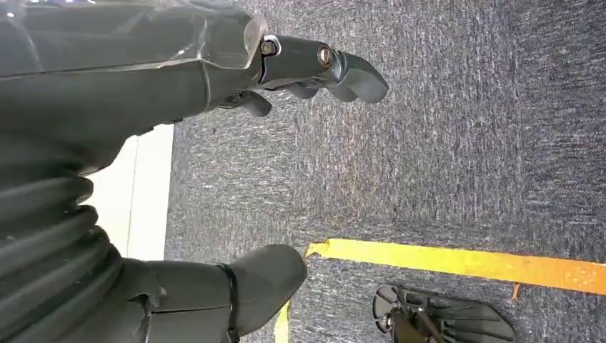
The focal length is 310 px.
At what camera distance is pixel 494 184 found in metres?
0.53

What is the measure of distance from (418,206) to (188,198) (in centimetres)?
82.5

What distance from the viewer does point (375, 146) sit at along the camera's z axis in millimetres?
673

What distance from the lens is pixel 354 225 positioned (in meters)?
0.69

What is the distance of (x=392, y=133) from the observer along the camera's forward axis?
65.1cm

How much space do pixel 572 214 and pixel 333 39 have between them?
60.7 centimetres

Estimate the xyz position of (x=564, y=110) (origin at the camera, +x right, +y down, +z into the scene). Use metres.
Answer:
(0.405, -0.099, 0.479)

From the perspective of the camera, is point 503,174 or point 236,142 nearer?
point 503,174

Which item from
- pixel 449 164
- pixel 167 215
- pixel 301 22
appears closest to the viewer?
pixel 449 164

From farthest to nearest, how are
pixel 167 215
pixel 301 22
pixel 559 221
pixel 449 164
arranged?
pixel 167 215 > pixel 301 22 > pixel 449 164 > pixel 559 221

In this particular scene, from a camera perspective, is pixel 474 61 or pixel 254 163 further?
pixel 254 163

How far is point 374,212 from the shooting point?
0.66 m

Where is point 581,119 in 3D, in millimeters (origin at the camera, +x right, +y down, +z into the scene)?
(420, -82, 466)

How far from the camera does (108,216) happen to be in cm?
106.6

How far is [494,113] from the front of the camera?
21.11 inches

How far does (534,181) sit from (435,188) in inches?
6.15

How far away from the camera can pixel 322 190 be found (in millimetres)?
751

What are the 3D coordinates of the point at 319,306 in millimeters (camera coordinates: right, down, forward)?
(26, 321, 733)

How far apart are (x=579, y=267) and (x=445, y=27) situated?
0.47m

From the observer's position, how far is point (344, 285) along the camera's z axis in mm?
694

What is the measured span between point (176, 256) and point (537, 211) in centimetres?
109.3

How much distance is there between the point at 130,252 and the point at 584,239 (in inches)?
50.34

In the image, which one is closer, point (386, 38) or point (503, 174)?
point (503, 174)
